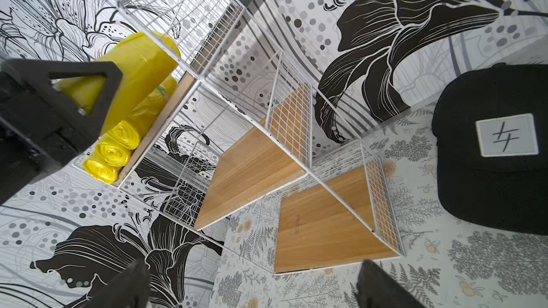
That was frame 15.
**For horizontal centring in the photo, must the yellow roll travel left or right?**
Right.

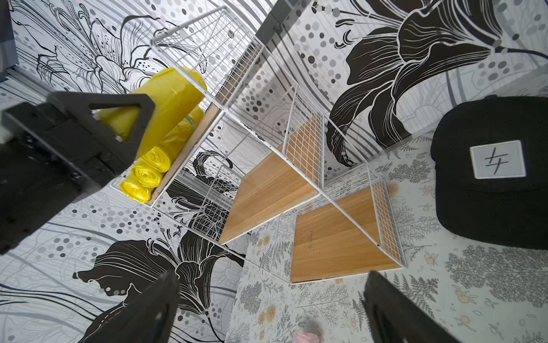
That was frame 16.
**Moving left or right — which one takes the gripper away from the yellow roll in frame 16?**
Right.

